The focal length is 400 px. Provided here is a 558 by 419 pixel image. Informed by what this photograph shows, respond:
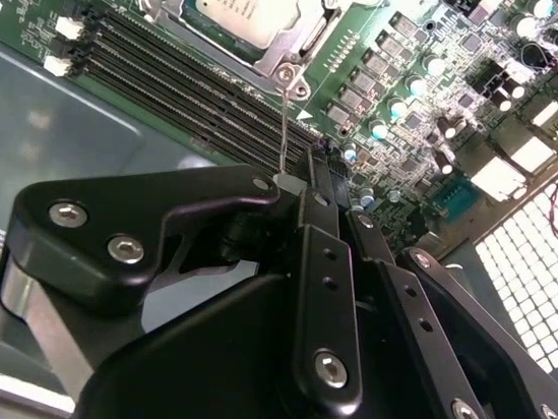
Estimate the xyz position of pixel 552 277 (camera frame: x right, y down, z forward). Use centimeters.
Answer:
(11.4, 2.8, 16.4)

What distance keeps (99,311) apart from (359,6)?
0.557ft

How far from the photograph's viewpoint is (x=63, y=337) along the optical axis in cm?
6.6

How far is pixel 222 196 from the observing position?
0.324 ft

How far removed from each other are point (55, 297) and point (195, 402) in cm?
3.1

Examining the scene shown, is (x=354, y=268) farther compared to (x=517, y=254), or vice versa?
(x=517, y=254)

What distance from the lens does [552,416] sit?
7.8cm

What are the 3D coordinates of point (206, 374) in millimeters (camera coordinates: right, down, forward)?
(-11, 25, 63)

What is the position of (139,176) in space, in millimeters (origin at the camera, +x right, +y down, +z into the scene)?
(-31, -8, 91)

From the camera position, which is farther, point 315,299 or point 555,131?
point 555,131

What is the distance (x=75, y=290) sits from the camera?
0.068m

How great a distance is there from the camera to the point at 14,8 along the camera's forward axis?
19.0cm

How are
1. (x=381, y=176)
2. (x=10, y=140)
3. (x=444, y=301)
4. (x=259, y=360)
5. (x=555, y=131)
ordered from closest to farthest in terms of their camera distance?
(x=259, y=360) < (x=444, y=301) < (x=10, y=140) < (x=555, y=131) < (x=381, y=176)

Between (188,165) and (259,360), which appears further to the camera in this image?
(188,165)

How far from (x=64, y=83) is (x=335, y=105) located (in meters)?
0.140

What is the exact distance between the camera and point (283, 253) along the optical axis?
0.105m

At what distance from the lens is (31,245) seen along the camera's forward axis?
0.220ft

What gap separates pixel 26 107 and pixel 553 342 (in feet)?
0.798

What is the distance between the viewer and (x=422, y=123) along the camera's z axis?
0.210m

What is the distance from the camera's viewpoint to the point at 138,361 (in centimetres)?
6.0

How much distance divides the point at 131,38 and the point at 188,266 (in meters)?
0.142

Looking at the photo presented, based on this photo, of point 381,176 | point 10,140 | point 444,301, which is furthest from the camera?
point 381,176

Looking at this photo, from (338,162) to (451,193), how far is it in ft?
0.342
